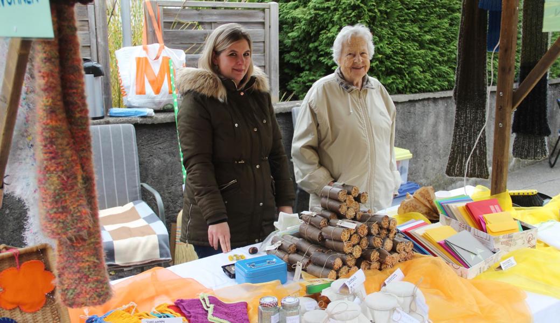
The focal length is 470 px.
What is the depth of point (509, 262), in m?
2.070
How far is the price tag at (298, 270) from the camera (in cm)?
192.5
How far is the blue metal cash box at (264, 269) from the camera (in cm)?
187.8
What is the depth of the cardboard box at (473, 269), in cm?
197.7
